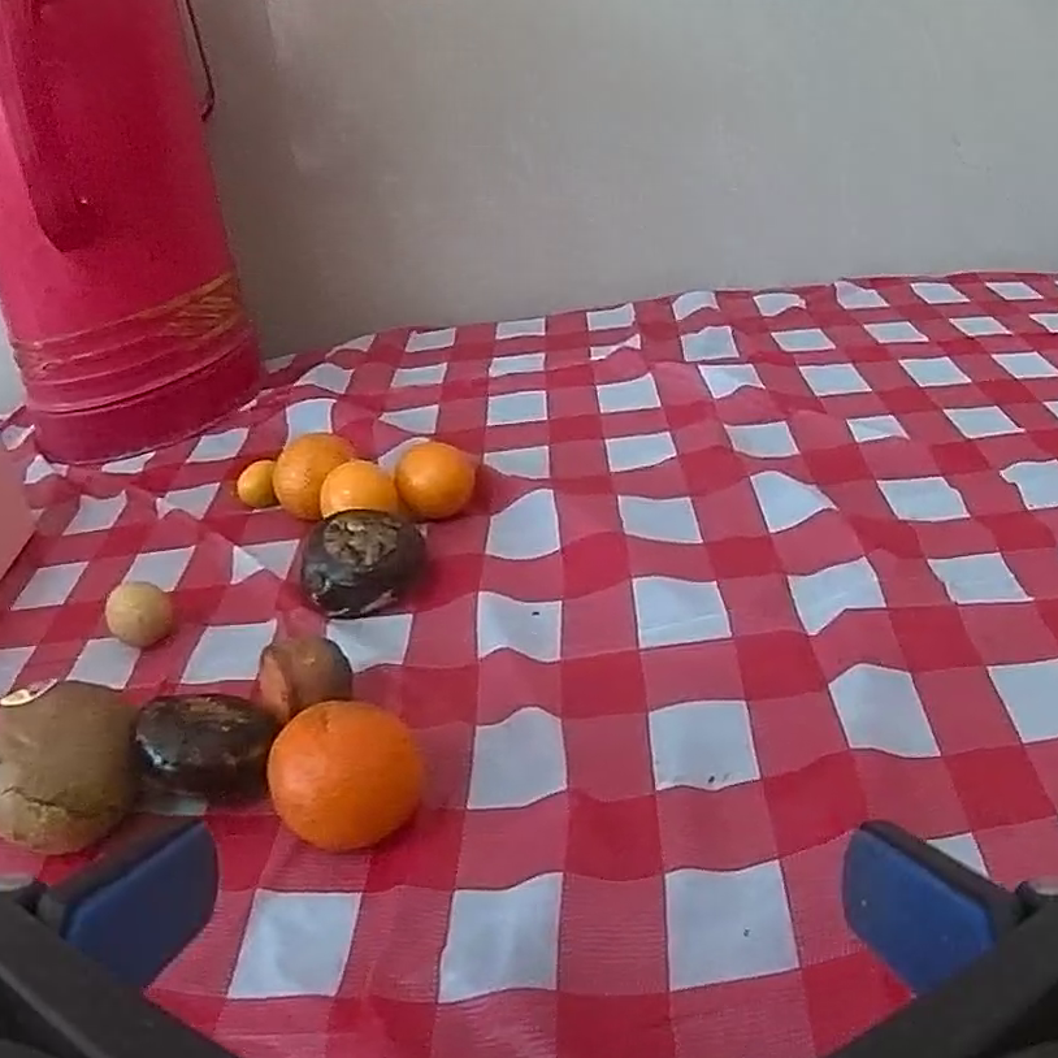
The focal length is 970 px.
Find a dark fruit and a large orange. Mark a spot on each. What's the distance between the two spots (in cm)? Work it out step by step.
Dark fruit: at (359, 558), depth ≈ 33.6 cm
Large orange: at (345, 763), depth ≈ 24.1 cm
Offset across the image ≈ 5.8 cm
Depth offset = 33.6 − 24.1 = 9.5 cm
Straight-line distance = √(offset across the image² + depth offset²) = √(5.8² + 9.5²) = 11.1 cm
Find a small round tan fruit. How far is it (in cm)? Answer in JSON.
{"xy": [142, 611], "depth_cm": 33.5}
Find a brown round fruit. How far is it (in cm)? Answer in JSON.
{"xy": [55, 775], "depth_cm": 24.7}
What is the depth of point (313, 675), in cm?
28.4
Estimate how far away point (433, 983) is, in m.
0.215
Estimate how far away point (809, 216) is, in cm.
57.9
